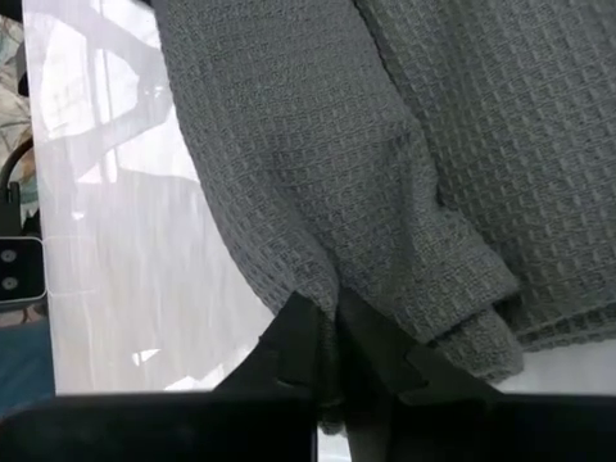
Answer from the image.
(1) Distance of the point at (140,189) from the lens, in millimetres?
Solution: 220
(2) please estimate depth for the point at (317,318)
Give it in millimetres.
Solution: 86
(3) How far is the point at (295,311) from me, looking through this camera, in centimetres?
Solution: 8.8
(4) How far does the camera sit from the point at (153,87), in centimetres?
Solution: 21.5
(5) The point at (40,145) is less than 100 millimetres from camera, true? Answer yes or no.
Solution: No
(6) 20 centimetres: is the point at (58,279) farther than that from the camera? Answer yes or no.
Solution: Yes
